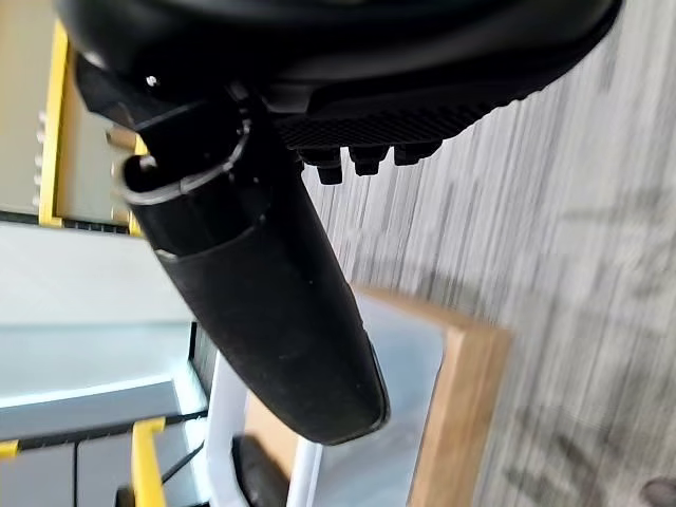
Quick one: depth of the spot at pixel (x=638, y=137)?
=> 516 mm
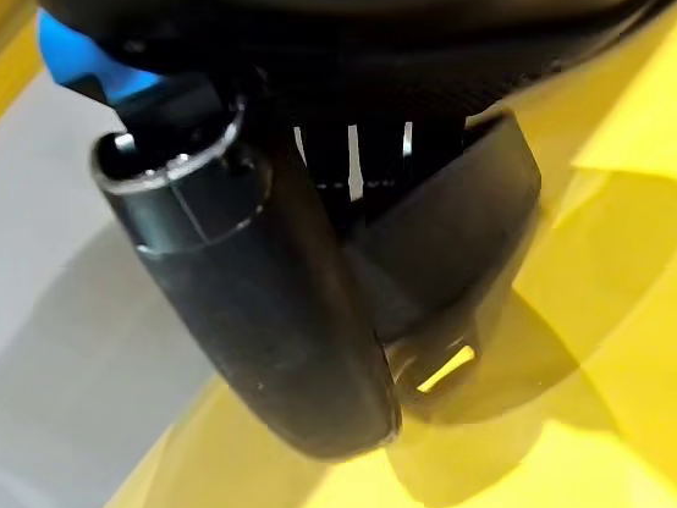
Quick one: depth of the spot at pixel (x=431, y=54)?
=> 61 mm
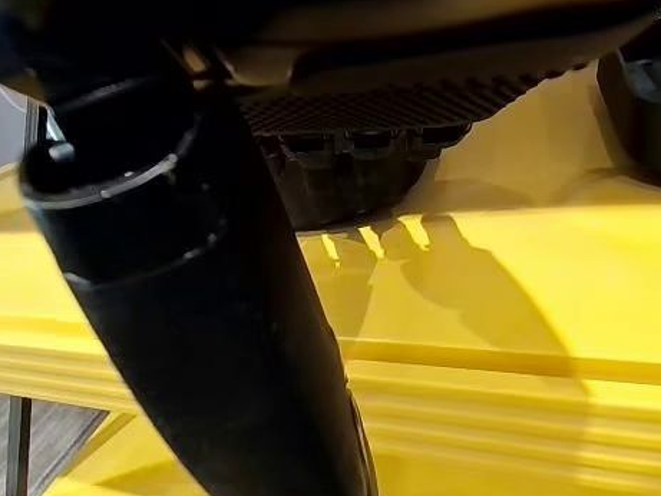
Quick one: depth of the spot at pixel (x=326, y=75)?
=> 58 mm
